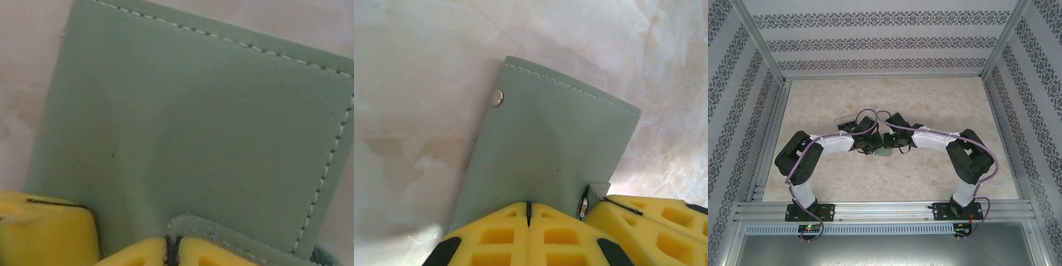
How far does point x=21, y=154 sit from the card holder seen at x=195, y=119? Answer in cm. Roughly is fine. About 7 cm apart.
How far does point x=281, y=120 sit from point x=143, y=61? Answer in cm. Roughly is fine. About 3 cm apart.
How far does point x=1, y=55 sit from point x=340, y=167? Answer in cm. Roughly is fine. About 10 cm apart.
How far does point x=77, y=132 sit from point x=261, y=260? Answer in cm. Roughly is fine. About 5 cm apart.
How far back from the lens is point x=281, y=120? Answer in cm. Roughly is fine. The camera is 10 cm from point x=281, y=120.
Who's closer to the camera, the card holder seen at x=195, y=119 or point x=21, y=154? Pretty sure it's the card holder seen at x=195, y=119.
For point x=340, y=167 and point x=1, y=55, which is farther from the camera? Looks like point x=1, y=55.
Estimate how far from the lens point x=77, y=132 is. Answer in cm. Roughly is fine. I'd say 11 cm.
